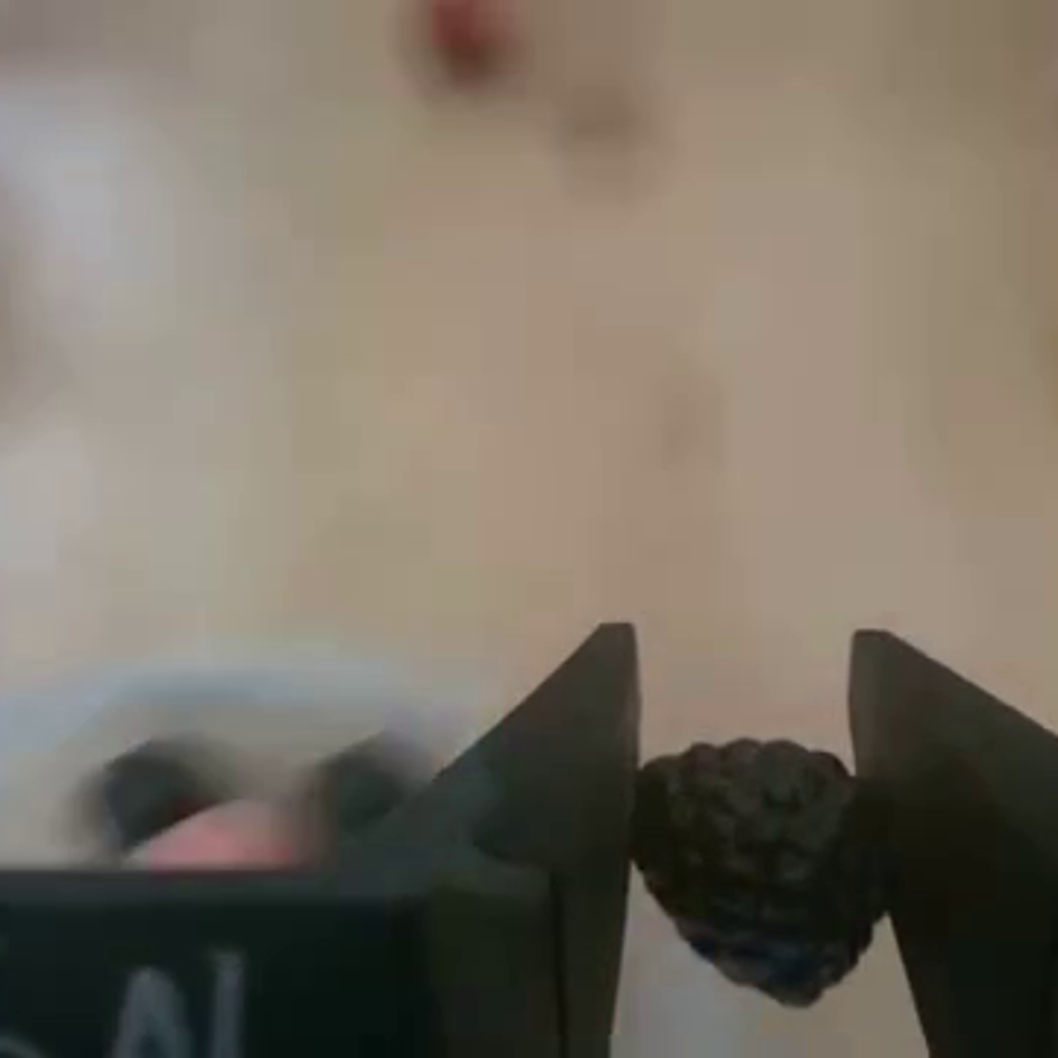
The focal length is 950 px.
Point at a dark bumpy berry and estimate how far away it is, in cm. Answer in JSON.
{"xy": [747, 856], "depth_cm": 8.5}
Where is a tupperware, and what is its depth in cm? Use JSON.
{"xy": [168, 765], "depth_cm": 19.7}
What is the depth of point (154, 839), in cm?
18.7
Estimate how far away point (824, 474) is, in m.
0.211
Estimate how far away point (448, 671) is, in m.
0.215
